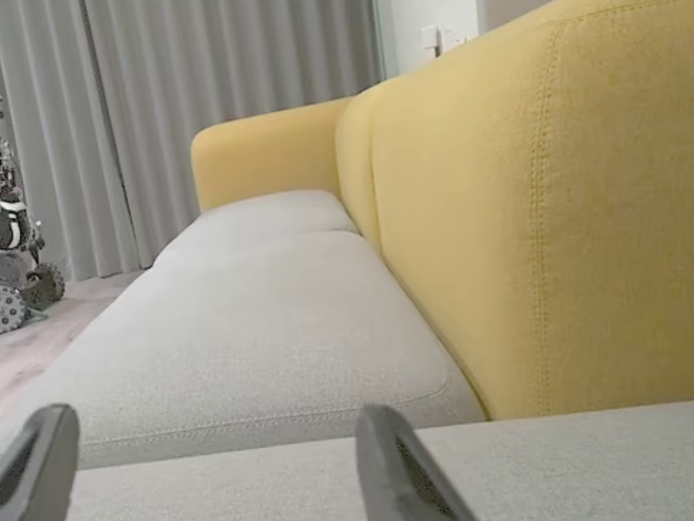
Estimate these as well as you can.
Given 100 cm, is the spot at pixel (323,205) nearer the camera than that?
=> no
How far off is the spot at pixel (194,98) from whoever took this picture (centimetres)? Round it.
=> Somewhere near 371 cm.
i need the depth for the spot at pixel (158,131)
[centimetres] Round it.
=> 372 cm, roughly.
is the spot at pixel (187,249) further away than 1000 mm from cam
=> yes
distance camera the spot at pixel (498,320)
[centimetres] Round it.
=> 75 cm from the camera.
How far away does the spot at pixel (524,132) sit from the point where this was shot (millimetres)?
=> Close to 672 mm.
